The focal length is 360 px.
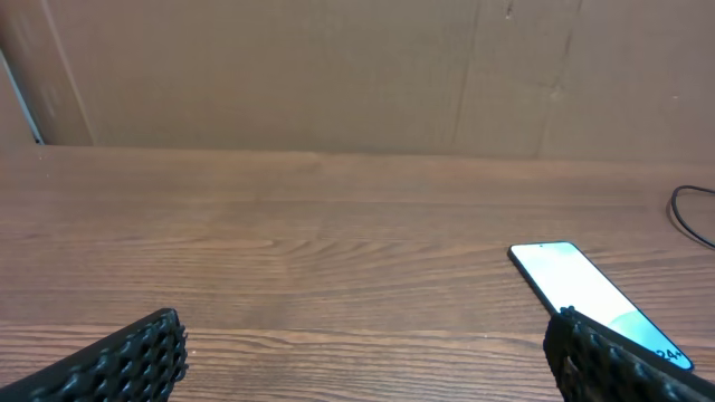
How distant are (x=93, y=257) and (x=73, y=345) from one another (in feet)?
0.381

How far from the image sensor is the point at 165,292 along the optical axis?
33.0cm

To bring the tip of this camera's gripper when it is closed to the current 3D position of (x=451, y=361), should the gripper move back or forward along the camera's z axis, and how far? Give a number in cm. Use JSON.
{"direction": "forward", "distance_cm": 18.2}

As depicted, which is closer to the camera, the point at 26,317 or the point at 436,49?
the point at 26,317

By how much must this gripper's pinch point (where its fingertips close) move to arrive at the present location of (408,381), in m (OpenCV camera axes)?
(0.037, 0.096, 0.166)

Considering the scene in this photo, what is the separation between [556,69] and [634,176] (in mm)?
208

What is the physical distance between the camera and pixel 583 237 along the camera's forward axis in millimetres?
419

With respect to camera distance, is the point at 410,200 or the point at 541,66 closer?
the point at 410,200

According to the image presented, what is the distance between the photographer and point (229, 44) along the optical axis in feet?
1.775

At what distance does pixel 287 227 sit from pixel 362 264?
0.107 metres

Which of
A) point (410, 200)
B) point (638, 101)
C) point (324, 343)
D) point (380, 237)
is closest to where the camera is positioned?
point (324, 343)

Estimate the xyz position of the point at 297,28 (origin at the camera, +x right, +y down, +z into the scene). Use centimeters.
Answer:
(-8.8, -25.2, 52.7)

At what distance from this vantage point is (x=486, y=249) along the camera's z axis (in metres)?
0.394

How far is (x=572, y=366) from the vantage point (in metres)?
0.080

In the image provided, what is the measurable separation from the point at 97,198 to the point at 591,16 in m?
0.721

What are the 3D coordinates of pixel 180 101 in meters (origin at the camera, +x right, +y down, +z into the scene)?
(-0.289, -0.164, 0.588)

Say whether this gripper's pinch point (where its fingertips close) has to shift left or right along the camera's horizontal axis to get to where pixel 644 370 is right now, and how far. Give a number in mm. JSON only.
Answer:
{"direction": "right", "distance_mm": 51}

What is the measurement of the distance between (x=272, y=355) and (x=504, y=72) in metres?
0.509

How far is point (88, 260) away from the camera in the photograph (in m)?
0.364

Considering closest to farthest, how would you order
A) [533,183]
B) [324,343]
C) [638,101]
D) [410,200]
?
1. [324,343]
2. [410,200]
3. [533,183]
4. [638,101]

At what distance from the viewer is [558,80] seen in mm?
557

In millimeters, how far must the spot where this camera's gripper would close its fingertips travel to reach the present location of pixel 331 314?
228

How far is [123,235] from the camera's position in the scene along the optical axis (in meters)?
0.404

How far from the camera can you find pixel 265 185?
507 mm

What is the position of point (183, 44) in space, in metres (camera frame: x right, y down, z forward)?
(-0.263, -0.238, 0.543)

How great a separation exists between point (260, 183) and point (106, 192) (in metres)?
0.204

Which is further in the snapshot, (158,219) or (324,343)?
(158,219)
